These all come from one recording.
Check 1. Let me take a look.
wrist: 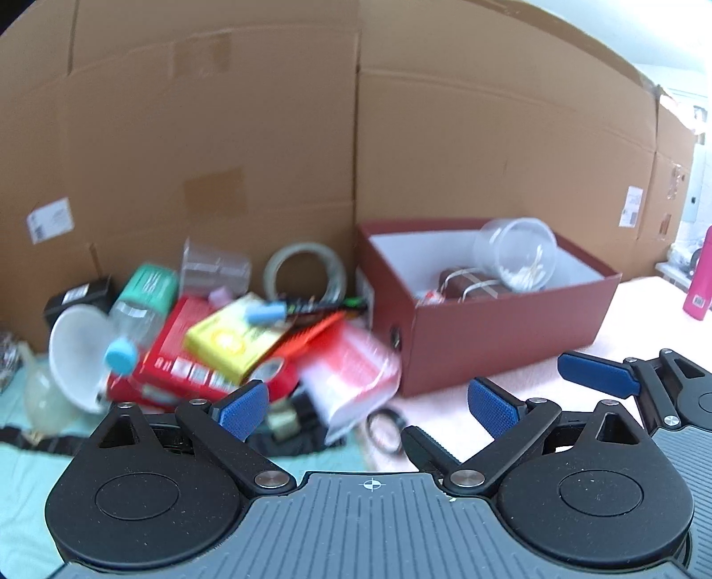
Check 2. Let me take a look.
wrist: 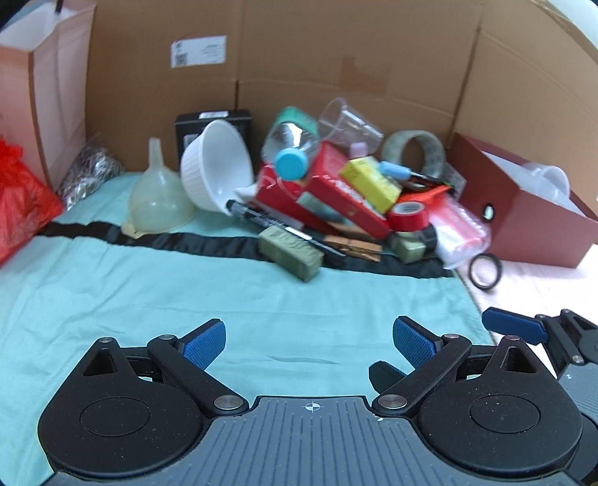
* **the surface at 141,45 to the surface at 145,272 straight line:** 13 inches
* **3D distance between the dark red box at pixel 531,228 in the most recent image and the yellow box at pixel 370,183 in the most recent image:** 9 inches
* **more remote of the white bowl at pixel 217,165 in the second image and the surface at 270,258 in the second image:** The white bowl at pixel 217,165 in the second image
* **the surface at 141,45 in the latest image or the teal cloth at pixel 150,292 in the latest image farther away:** The surface at 141,45 in the latest image
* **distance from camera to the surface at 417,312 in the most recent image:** 9 inches
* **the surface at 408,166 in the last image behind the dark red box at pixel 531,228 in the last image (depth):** 6 inches
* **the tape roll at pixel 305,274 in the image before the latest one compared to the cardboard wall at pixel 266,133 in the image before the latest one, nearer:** The cardboard wall
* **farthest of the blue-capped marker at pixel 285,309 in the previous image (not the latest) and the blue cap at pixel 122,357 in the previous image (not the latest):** The blue-capped marker
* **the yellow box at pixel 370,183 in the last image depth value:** 11 inches
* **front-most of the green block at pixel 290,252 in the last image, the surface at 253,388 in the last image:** The surface at 253,388 in the last image
